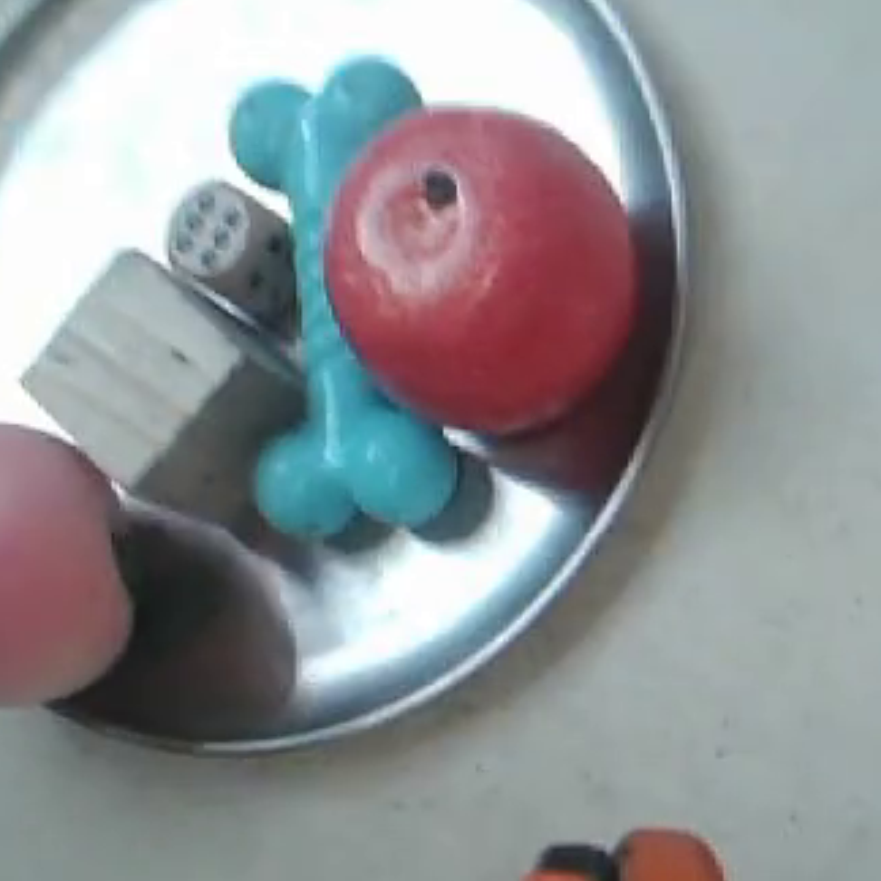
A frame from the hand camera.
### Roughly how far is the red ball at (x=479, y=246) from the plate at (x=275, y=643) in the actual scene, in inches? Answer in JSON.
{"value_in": 5.5}

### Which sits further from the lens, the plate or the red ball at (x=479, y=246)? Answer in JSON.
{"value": "plate"}

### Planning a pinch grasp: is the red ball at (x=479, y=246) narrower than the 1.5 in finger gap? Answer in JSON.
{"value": false}

